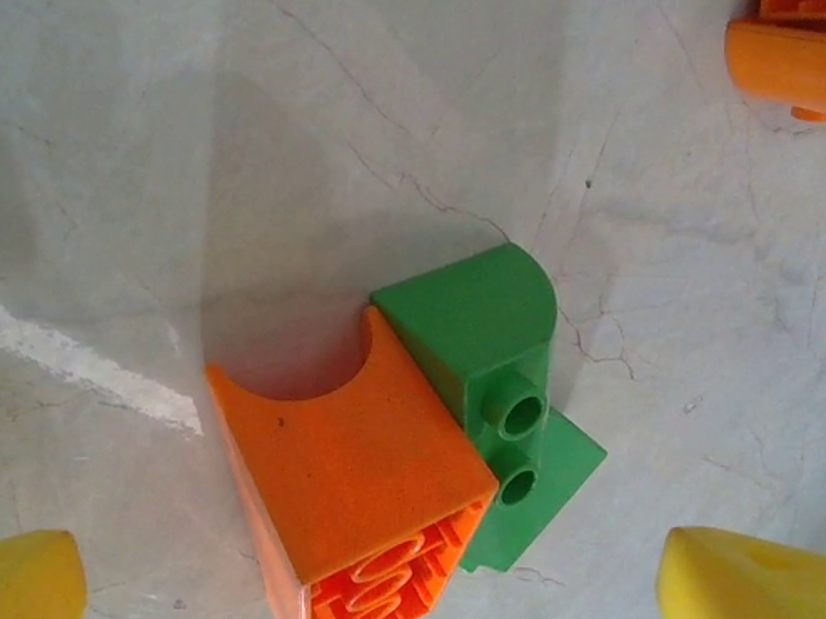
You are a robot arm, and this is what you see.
1. When swapping the orange brick @ column 357, row 498 and the green brick @ column 499, row 364, which object travels toward the left of the frame: the green brick @ column 499, row 364 or the orange brick @ column 357, row 498?
The green brick
2. Would a hand coming straight in from the right edge of the frame pass the green brick @ column 499, row 364's horizontal position before reaching the orange brick @ column 357, row 498's?
Yes
